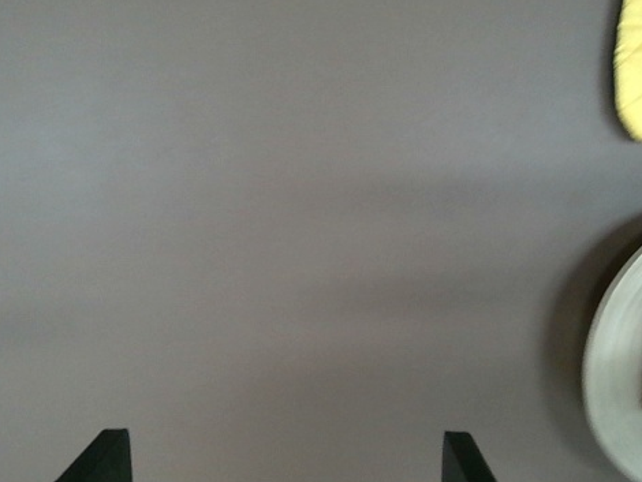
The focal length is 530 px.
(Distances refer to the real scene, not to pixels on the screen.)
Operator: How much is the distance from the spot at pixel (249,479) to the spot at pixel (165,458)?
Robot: 81 mm.
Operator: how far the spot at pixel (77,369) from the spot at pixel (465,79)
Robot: 428 mm.
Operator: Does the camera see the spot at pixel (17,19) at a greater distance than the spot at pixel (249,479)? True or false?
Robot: False.
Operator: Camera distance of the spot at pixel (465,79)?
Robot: 474 mm.
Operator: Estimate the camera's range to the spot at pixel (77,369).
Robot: 460 mm.
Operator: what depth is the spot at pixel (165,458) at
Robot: 479 mm.
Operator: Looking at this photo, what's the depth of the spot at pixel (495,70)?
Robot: 476 mm.
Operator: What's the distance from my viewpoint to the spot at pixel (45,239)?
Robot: 444 mm.
